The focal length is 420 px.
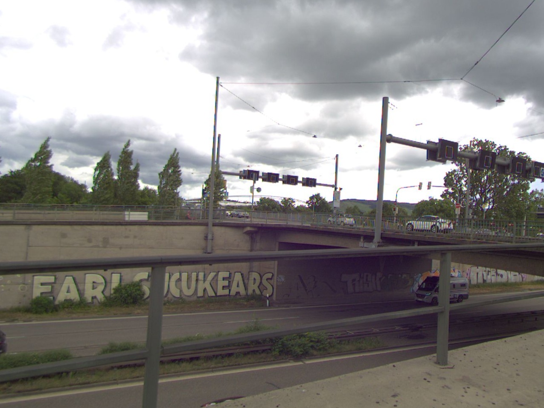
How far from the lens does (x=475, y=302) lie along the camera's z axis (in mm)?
40056

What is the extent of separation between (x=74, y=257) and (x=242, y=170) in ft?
96.2

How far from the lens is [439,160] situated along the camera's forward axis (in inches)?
1133

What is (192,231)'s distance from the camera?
34.9 m

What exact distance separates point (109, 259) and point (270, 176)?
98.0ft

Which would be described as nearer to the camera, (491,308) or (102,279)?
(102,279)

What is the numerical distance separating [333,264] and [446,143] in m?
18.1

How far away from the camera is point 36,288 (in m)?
29.4

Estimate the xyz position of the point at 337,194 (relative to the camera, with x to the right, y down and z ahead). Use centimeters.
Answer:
(1003, -131, 6409)

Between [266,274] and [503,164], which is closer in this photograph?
[503,164]

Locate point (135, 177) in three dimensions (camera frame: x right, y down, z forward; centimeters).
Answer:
(-1568, -288, 4904)

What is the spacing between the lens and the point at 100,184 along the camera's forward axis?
41.2m

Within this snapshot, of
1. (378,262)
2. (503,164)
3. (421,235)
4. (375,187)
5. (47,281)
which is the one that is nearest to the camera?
(421,235)

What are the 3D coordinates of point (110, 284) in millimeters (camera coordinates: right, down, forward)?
(-12082, 5849, 31755)

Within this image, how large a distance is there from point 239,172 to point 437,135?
32587mm

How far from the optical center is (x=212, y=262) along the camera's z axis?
117ft

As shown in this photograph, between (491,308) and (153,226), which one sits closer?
(153,226)

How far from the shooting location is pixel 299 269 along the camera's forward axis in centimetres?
3964

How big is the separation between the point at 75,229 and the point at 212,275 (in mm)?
11109

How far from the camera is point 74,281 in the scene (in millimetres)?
30573

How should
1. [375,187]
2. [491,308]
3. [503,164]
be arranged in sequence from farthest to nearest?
1. [491,308]
2. [503,164]
3. [375,187]

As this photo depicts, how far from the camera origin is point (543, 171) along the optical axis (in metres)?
35.1

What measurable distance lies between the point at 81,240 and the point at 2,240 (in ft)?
15.7
